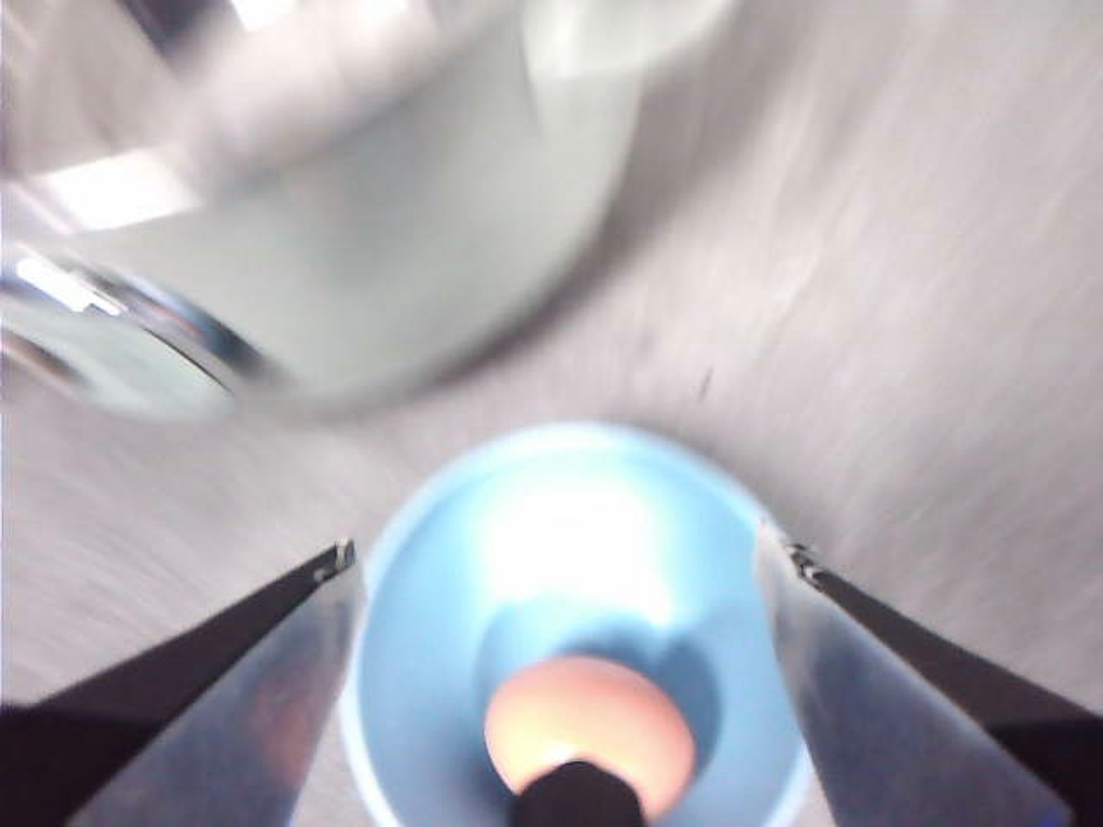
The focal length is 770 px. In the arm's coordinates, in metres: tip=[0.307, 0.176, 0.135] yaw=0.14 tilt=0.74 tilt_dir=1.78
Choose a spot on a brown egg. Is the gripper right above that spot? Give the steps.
Brown egg: at (573, 707)
Where the gripper would land: (582, 628)
Gap right in the image ~ -0.002 m
Gap up in the image ~ -0.023 m
Image right, in the arm's axes = (cos(yaw), sin(yaw)) = (cos(0.14), sin(0.14)) = (0.990, 0.140)
Image up, in the arm's axes = (-sin(yaw), cos(yaw)) = (-0.140, 0.990)
Move = gap right * image right + gap up * image up = -0.002 * (0.990, 0.140) + (-0.023) * (-0.140, 0.990) = (0.001, -0.023) m
New position = tip + move = (0.307, 0.176) + (0.001, -0.023) = (0.308, 0.153) m
Length of the move = sqrt(0.001**2 + (-0.023)**2) = 0.023 m
Lined up (within 0.02 m)? 0.023 >= 0.02, so no
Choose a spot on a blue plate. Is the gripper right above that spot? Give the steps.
Blue plate: at (569, 538)
Where the gripper would land: (582, 628)
Gap right in the image ~ -0.004 m
Gap up in the image ~ 0.026 m
Image right, in the arm's axes = (cos(yaw), sin(yaw)) = (cos(0.14), sin(0.14)) = (0.990, 0.140)
Image up, in the arm's axes = (-sin(yaw), cos(yaw)) = (-0.140, 0.990)
Move = gap right * image right + gap up * image up = -0.004 * (0.990, 0.140) + 0.026 * (-0.140, 0.990) = (-0.008, 0.025) m
New position = tip + move = (0.307, 0.176) + (-0.008, 0.025) = (0.299, 0.201) m
Length of the move = sqrt((-0.008)**2 + 0.025**2) = 0.026 m
Lined up (within 0.02 m)? 0.026 >= 0.02, so no
